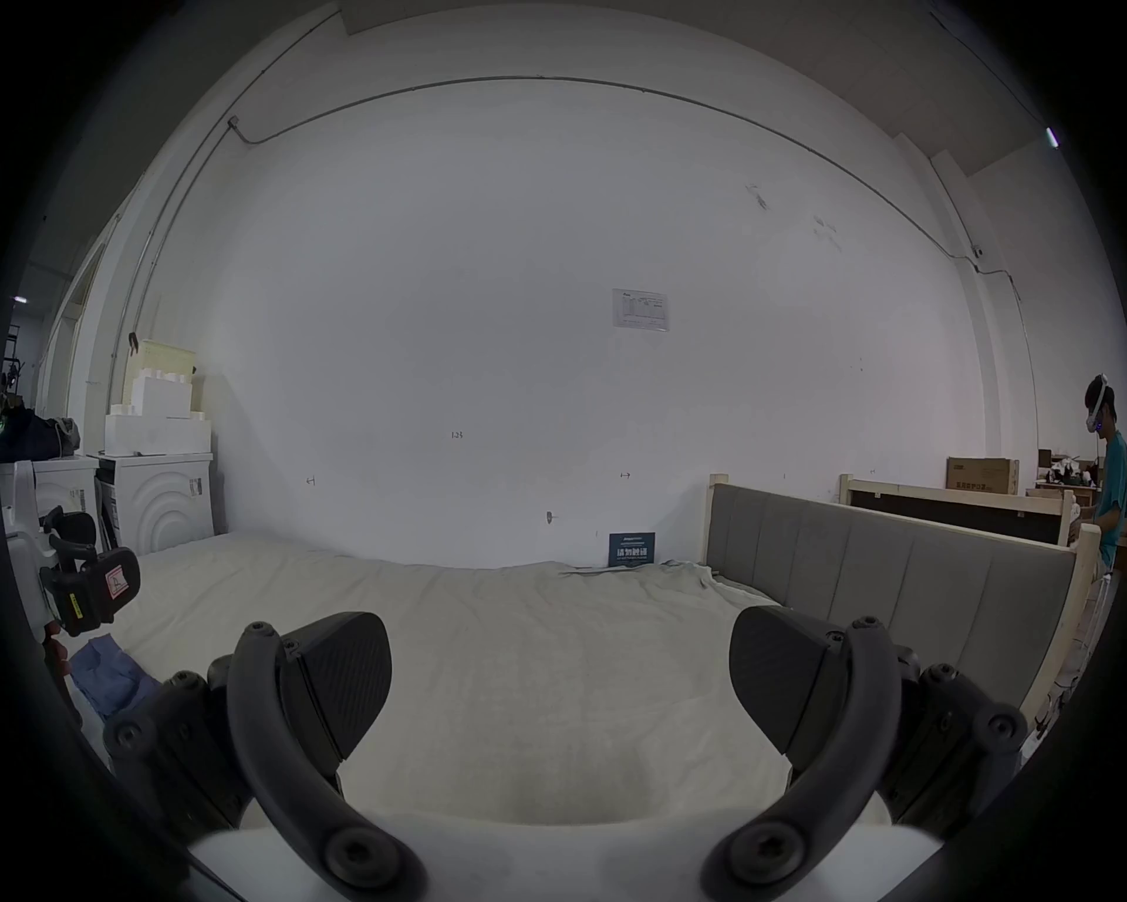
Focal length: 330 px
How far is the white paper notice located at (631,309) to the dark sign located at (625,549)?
around 36.2 inches
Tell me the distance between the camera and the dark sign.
around 47.4 inches
